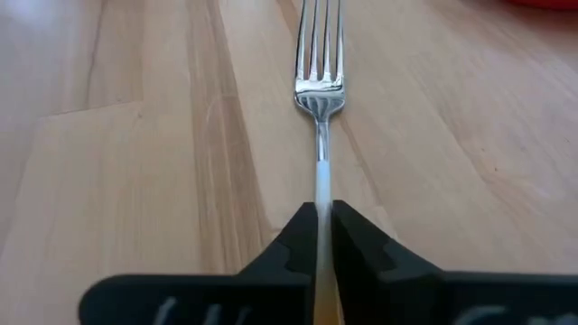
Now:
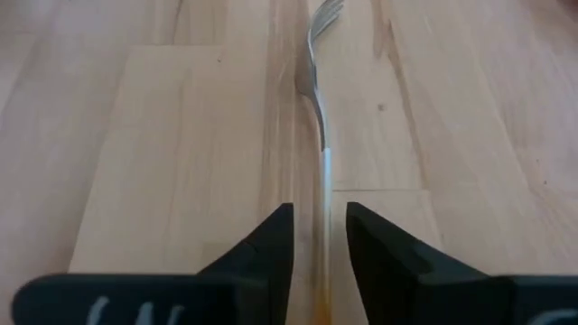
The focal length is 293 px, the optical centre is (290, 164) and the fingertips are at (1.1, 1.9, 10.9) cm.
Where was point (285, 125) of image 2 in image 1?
[219, 168]
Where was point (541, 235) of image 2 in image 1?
[505, 223]
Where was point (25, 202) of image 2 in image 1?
out of view
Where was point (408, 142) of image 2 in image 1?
[353, 160]
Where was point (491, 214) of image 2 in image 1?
[451, 212]
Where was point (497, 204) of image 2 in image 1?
[454, 201]
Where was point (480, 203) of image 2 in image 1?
[437, 204]
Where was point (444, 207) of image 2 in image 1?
[402, 218]
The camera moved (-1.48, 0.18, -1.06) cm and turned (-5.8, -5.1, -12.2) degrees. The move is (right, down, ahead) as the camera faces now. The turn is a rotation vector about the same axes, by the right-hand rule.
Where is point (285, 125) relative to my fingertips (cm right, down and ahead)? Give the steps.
Same point in image 1: (219, 168)
Lens distortion: small
Corrected for the turn = (219, 168) rotated by (5.8, 5.1, 12.2) degrees = (249, 126)
Shift in x = 249 − 285 = -36 px
Pixels from centre = 249 − 290 = -41 px
Depth = (focal length × move right − pixels from centre × move ahead) ÷ shift = (293 × (-1.48) − (-41) × (-1.06)) ÷ (-36) = (-433.64 − 43.46) ÷ (-36) = -477.1 ÷ (-36) = 13.3 cm
Right of the camera = (x − centre x) × depth ÷ focal length = (285 − 290) × 13.3 ÷ 293 = -0.2 cm
Down from the camera = (y − centre y) × depth ÷ focal length = (125 − 164) × 13.3 ÷ 293 = -1.8 cm
From the fingertips = (right, down, depth) − fingertips = (-0.2, -1.8, 13.3) − (1.1, 1.9, 10.9) = (-1.3, -3.7, 2.4) cm
Would closing now pinch that exact spot? no
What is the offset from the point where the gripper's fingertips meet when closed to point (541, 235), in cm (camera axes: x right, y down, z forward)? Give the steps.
Same point in image 1: (505, 223)
Lens distortion: small, but the shift is too small to rely on once the turn is undone
Depth by eye ≈ 11.7 cm
Right of the camera ≈ 10.2 cm
Down from the camera ≈ 2.9 cm
From the fingertips = (right, down, depth) − fingertips = (10.2, 2.9, 11.7) − (1.1, 1.9, 10.9) = (9.1, 1.0, 0.8) cm
Would closing now pinch that exact spot? no
